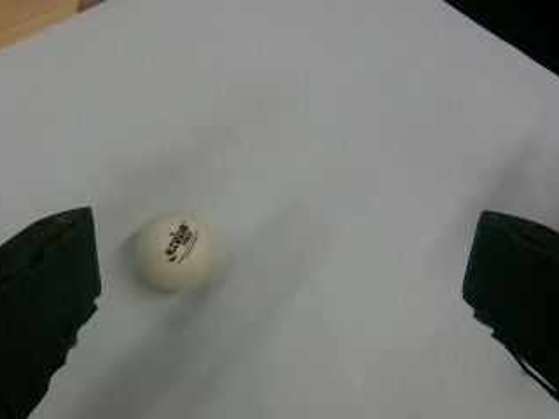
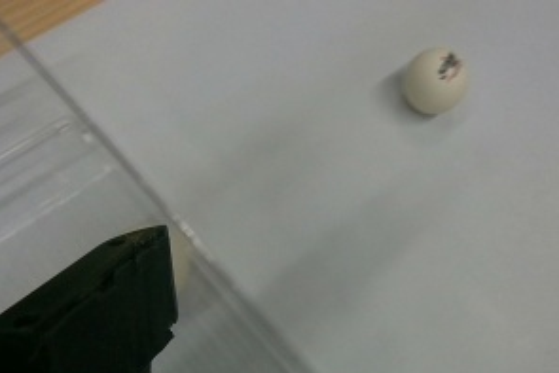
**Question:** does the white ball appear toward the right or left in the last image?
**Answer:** right

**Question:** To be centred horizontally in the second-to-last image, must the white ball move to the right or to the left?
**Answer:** right

